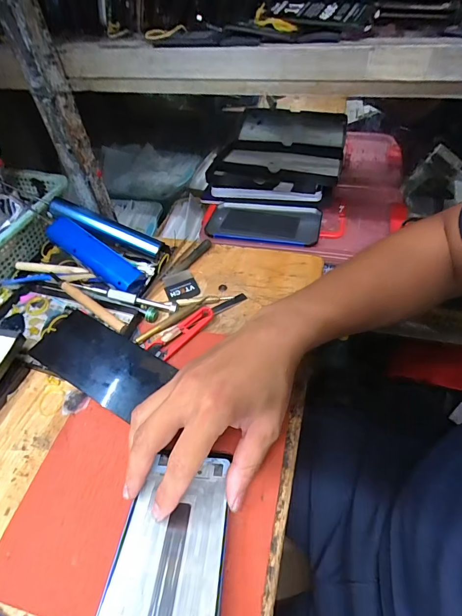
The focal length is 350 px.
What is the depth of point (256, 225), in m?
0.55
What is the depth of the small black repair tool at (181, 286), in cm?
44.0
